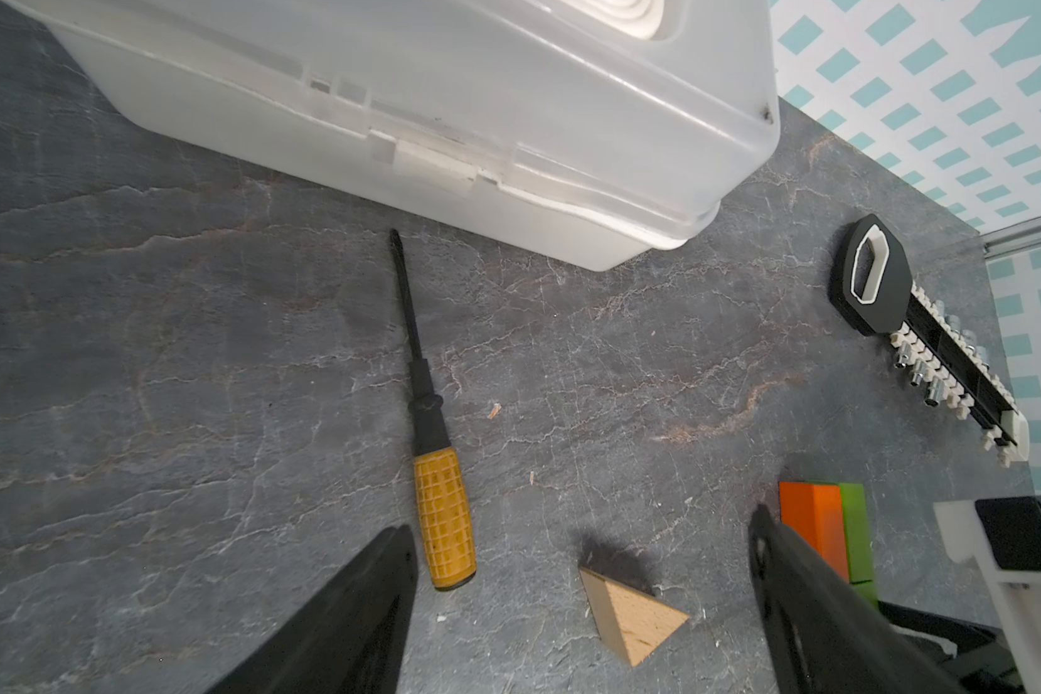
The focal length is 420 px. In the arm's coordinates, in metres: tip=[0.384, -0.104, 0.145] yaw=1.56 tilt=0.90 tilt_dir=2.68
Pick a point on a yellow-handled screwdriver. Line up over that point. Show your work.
Yellow-handled screwdriver: pixel (443, 518)
Spot straight below the gripper: (458, 510)
Error right in the picture: about -0.006 m
Error up in the picture: about -0.003 m
Picture right, in the arm's axes = (cos(yaw), sin(yaw)) = (cos(1.56), sin(1.56)) = (0.011, 1.000)
Picture up, in the arm's axes = (-sin(yaw), cos(yaw)) = (-1.000, 0.011)
Move = error right * picture right + error up * picture up = -0.006 * (0.011, 1.000) + (-0.003) * (-1.000, 0.011) = (0.003, -0.006) m
New position = tip + move = (0.384, -0.104) + (0.003, -0.006) = (0.387, -0.110) m
Length of the move = sqrt(0.003^2 + (-0.006)^2) = 0.007 m
Lined up before moving (within 0.02 m)? 0.007 < 0.02, so yes
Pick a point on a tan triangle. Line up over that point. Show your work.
Tan triangle: pixel (628, 617)
Spot straight below the gripper: (458, 510)
Error right in the picture: about 0.086 m
Error up in the picture: about -0.049 m
Picture right, in the arm's axes = (cos(yaw), sin(yaw)) = (cos(1.56), sin(1.56)) = (0.011, 1.000)
Picture up, in the arm's axes = (-sin(yaw), cos(yaw)) = (-1.000, 0.011)
Move = error right * picture right + error up * picture up = 0.086 * (0.011, 1.000) + (-0.049) * (-1.000, 0.011) = (0.050, 0.085) m
New position = tip + move = (0.384, -0.104) + (0.050, 0.085) = (0.434, -0.019) m
Length of the move = sqrt(0.050^2 + 0.085^2) = 0.099 m
Lined up before moving (within 0.02 m)? 0.099 >= 0.02, so no
